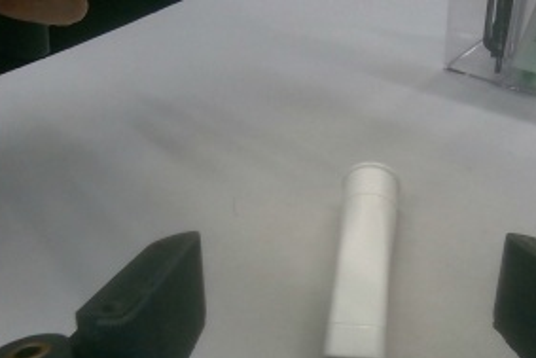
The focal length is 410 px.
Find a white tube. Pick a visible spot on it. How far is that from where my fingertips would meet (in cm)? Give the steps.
Where the fingertips would meet: pixel (344, 251), depth ≈ 11.2 cm
White tube: pixel (362, 271), depth ≈ 14.7 cm
Ahead = object depth − fingertip depth = 14.7 − 11.2 = 3.5 cm
Right of the fingertips ≈ 0.9 cm
Down from the fingertips ≈ 0.9 cm
Total distance = √(ahead² + right² + down²) = √(3.5² + 0.9² + 0.9²) = 3.7 cm
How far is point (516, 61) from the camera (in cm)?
23.5
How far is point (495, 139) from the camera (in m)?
0.219
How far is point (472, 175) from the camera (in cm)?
20.3
